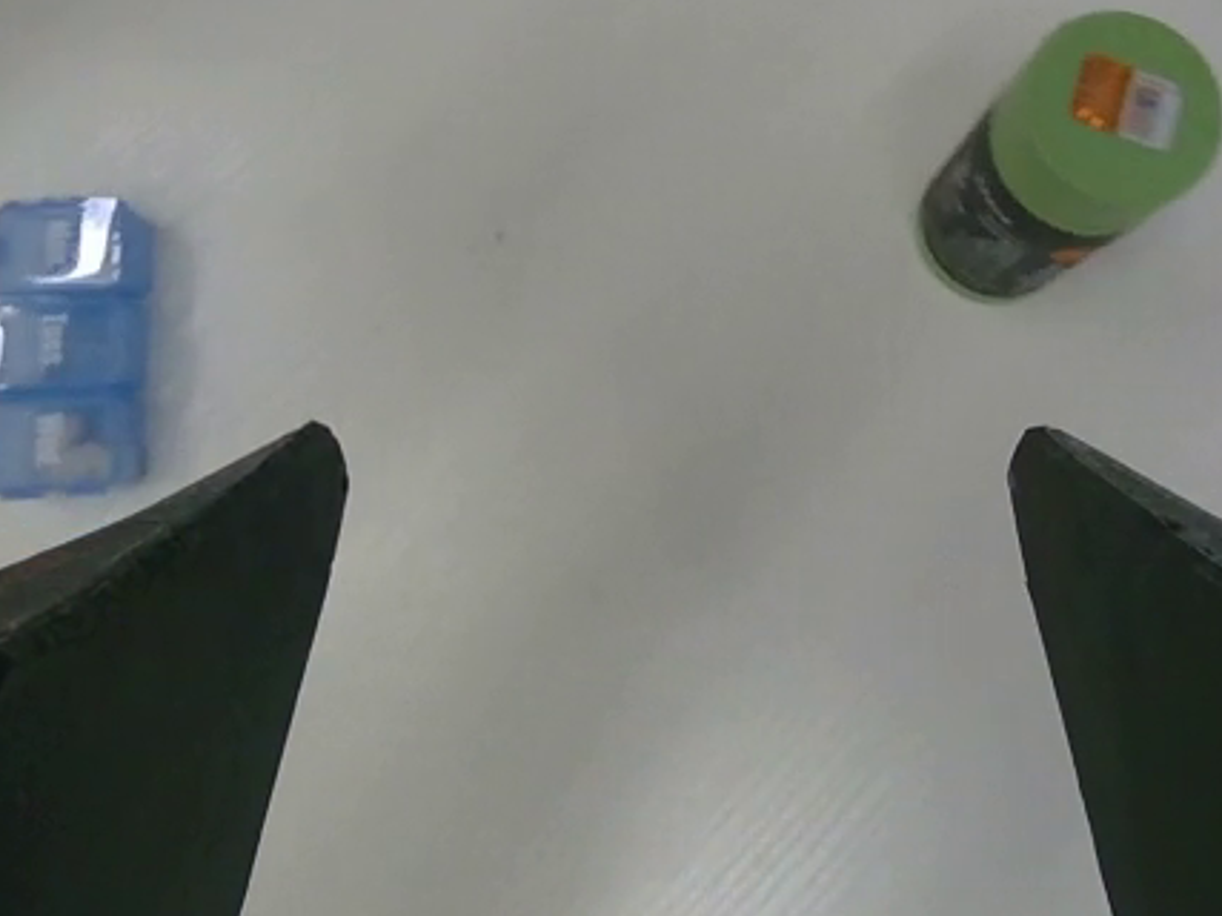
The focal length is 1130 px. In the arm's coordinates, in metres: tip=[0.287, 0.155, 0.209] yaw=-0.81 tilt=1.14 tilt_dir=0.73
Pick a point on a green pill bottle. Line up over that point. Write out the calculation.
Green pill bottle: at (1103, 127)
Going straight down, the gripper lands at: (638, 536)
Gap right in the image ≈ 0.104 m
Gap up in the image ≈ 0.089 m
Image right, in the arm's axes = (cos(yaw), sin(yaw)) = (cos(-0.81), sin(-0.81)) = (0.689, -0.724)
Image up, in the arm's axes = (-sin(yaw), cos(yaw)) = (0.724, 0.689)
Move = gap right * image right + gap up * image up = 0.104 * (0.689, -0.724) + 0.089 * (0.724, 0.689) = (0.136, -0.014) m
Goal = tip + move = (0.287, 0.155) + (0.136, -0.014) = (0.423, 0.141) m
Distance to move = sqrt(0.136^2 + (-0.014)^2) = 0.137 m
Lined up before the move (within 0.02 m)? 0.137 >= 0.02, so no
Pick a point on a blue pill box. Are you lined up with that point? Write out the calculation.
Blue pill box: at (67, 247)
Going straight down, the gripper lands at: (638, 536)
Gap right in the image ≈ -0.167 m
Gap up in the image ≈ 0.079 m
Image right, in the arm's axes = (cos(yaw), sin(yaw)) = (cos(-0.81), sin(-0.81)) = (0.689, -0.724)
Image up, in the arm's axes = (-sin(yaw), cos(yaw)) = (0.724, 0.689)
Move = gap right * image right + gap up * image up = -0.167 * (0.689, -0.724) + 0.079 * (0.724, 0.689) = (-0.058, 0.175) m
Goal = tip + move = (0.287, 0.155) + (-0.058, 0.175) = (0.229, 0.330) m
Distance to move = sqrt((-0.058)^2 + 0.175^2) = 0.184 m
Lined up (within 0.02 m)? 0.184 >= 0.02, so no
